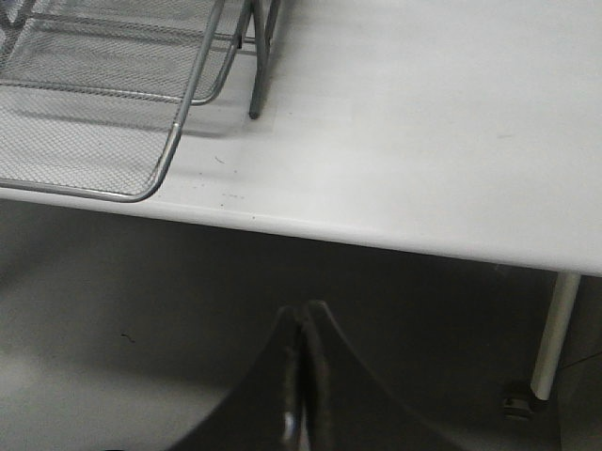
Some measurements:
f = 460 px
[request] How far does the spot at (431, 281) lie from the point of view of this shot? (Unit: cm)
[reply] Maybe 109.7 cm.
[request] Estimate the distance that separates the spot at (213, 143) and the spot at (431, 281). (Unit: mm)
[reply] Estimated: 792 mm.
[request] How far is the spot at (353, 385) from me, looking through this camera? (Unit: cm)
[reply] It's 7.6 cm away.
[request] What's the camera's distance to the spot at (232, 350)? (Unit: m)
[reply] Depth: 1.084 m.
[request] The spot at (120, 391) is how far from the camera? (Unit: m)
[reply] Somewhere near 1.058 m.
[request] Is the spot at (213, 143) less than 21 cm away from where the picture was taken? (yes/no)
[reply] no
